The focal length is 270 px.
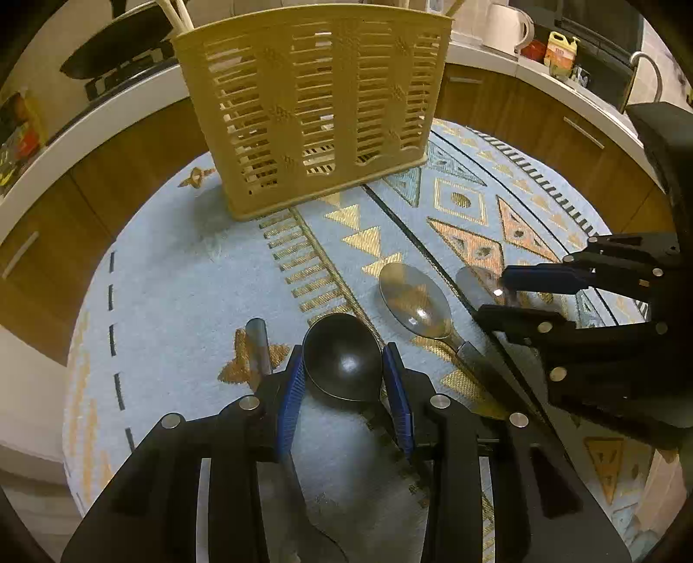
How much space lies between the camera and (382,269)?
164 millimetres

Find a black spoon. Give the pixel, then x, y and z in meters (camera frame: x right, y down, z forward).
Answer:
(341, 357), at (-0.002, 0.030, 0.113)

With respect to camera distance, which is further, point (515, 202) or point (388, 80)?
point (515, 202)

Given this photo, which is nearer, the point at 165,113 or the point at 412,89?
the point at 412,89

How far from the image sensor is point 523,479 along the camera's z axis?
4.2 centimetres

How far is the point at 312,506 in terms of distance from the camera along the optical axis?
9.6cm

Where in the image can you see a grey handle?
[258, 346]

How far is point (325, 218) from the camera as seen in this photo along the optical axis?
18.5cm

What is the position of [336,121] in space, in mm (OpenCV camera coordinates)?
(-6, -107, 150)

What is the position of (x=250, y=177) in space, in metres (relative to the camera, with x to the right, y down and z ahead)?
(-0.064, -0.073, 0.160)

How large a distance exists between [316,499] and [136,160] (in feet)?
1.395

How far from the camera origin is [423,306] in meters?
0.151

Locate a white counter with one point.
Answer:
[563,82]

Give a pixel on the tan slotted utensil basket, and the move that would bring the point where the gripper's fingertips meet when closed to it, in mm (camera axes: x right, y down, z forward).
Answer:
(310, 103), offset (-21, -144, 1)

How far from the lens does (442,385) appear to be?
0.127 metres

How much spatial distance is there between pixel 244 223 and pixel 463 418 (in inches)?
7.19

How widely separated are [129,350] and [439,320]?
203mm

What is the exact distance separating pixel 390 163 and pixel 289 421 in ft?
0.660

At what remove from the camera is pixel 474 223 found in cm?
18.6

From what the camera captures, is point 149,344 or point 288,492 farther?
point 149,344

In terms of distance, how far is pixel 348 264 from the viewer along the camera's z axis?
16.5 cm
